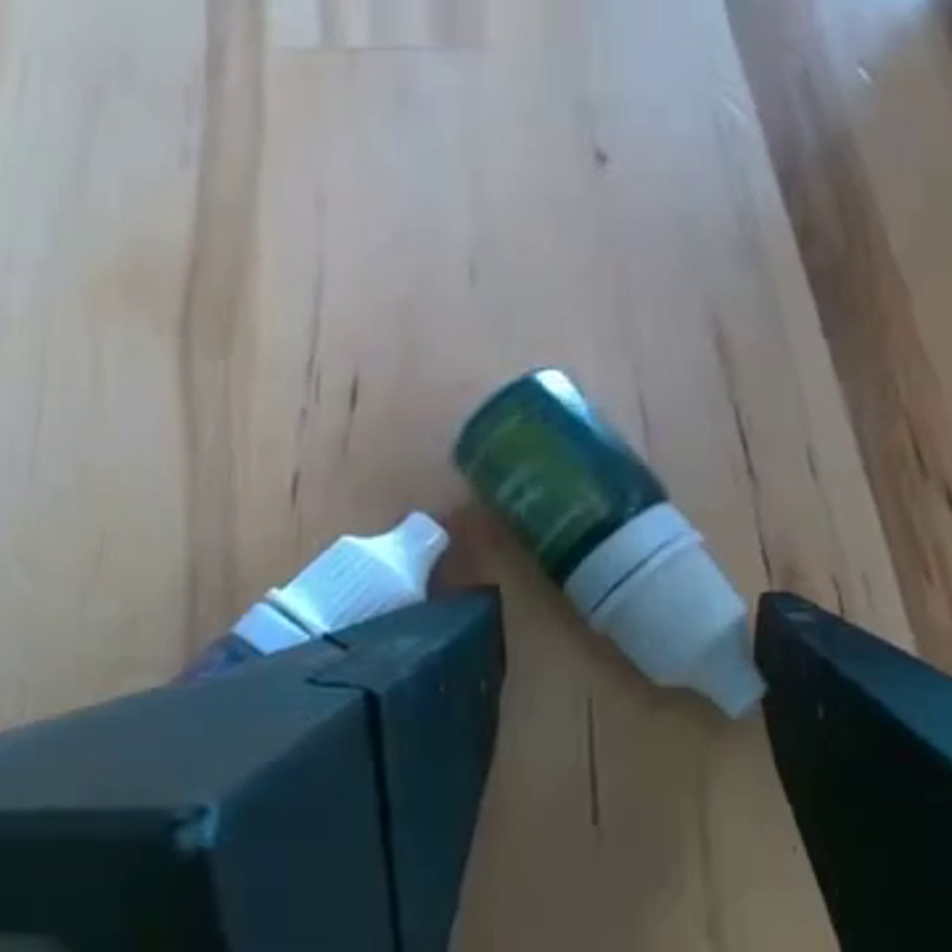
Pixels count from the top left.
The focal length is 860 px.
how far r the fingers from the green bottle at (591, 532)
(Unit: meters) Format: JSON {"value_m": 0.018}
